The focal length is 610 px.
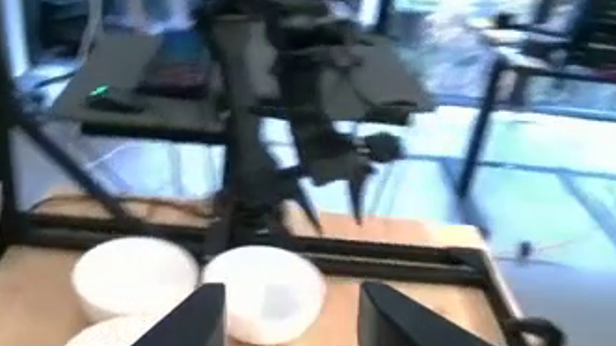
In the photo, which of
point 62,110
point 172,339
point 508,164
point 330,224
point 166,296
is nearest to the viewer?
point 172,339

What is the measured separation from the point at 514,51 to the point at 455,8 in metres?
1.601

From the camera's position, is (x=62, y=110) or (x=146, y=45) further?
(x=146, y=45)

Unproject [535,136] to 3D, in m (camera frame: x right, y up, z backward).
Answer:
(1.477, 0.232, -4.180)

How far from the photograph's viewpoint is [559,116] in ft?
14.536

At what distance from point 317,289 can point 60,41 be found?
313.2cm

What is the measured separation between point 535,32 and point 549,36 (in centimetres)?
8.5

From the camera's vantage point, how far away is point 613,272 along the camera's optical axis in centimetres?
282.3

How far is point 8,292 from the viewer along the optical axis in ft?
2.570

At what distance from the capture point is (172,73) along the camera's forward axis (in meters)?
1.408

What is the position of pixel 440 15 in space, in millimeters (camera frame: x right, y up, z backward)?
(865, 1046, -4210)

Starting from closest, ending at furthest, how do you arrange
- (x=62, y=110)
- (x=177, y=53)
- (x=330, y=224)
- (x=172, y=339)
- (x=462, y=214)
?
(x=172, y=339)
(x=330, y=224)
(x=62, y=110)
(x=177, y=53)
(x=462, y=214)

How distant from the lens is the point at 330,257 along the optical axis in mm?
969

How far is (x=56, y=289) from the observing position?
2.650 ft

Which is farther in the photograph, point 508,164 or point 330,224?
point 508,164

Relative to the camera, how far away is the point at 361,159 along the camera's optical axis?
2.442 ft

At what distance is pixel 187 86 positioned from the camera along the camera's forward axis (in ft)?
4.396

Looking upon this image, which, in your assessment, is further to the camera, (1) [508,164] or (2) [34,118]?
(1) [508,164]

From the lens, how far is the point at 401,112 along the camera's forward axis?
4.164 ft

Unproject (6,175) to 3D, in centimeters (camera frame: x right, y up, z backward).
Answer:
(-43.0, -0.3, -81.5)

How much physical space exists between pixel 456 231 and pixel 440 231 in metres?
0.032

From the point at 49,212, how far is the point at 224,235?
1.001 ft

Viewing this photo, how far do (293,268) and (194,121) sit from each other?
51.4cm
